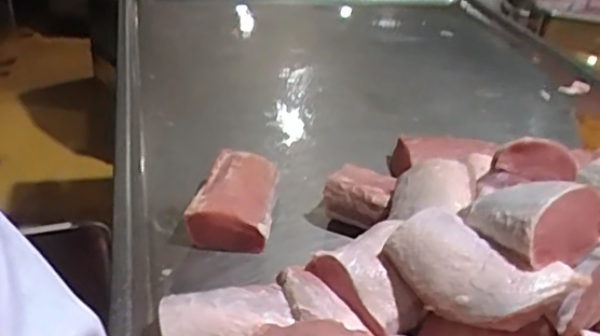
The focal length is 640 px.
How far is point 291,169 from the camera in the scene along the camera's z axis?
1172 millimetres

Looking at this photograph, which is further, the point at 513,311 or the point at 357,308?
the point at 357,308

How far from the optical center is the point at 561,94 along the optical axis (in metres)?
2.053

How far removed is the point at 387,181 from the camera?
1027 millimetres

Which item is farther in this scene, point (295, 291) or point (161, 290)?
point (161, 290)

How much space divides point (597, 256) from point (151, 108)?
873 millimetres

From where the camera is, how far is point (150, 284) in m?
0.845

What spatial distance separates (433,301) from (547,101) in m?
1.482

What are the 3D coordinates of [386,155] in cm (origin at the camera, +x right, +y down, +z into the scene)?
(16.8, -2.4, 122.8)

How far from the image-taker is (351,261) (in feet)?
2.451

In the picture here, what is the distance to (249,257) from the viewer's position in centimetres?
90.2

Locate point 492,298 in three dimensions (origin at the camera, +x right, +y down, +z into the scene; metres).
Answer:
(0.200, 0.136, 0.659)

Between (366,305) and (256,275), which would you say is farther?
(256,275)

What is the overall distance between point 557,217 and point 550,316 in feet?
0.369

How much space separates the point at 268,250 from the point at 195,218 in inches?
4.43

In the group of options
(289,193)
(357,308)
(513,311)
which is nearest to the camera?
(513,311)

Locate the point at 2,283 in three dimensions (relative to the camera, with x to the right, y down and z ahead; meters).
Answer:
(-0.133, 0.052, 0.284)

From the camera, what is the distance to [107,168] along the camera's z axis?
9.242ft

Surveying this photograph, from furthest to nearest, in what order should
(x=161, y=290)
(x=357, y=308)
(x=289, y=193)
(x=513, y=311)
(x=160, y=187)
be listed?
(x=160, y=187) → (x=289, y=193) → (x=161, y=290) → (x=357, y=308) → (x=513, y=311)

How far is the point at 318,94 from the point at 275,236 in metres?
0.625

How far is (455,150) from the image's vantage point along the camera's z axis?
1205 millimetres

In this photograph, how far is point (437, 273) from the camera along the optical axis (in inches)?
27.71

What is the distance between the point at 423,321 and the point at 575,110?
1.344 meters
